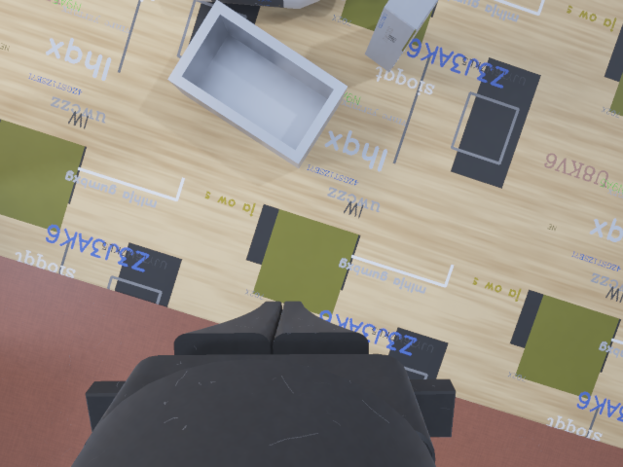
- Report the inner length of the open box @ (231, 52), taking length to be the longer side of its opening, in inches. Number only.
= 4.5
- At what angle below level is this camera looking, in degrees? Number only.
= 86
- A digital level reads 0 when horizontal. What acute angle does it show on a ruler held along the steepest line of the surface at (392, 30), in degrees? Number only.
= 90
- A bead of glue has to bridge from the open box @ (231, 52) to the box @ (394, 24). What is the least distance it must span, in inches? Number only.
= 1.9
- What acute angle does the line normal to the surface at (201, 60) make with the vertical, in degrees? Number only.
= 90
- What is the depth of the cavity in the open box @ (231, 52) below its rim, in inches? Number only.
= 1.7
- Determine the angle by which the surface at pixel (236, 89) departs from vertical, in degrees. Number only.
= 90
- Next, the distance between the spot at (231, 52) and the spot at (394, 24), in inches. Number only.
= 6.2
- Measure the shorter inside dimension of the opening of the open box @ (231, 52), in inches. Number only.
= 2.4
